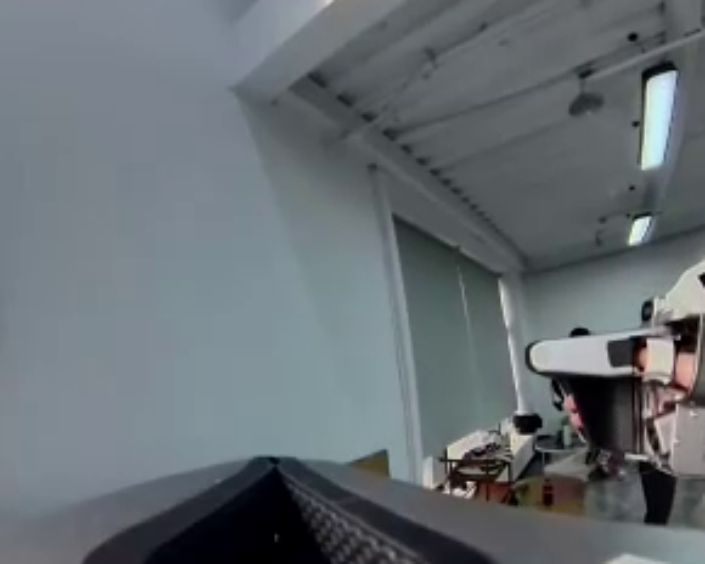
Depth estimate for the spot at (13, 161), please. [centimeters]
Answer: It's about 70.0 cm away.
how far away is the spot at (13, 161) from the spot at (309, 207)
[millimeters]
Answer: Around 1250 mm, point to point.
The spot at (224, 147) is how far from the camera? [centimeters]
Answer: About 137.0 cm.
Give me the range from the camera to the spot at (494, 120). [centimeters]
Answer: Looks like 240.0 cm.
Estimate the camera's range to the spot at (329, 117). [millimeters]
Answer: Estimated at 1905 mm.
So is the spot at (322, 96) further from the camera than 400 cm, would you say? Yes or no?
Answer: no
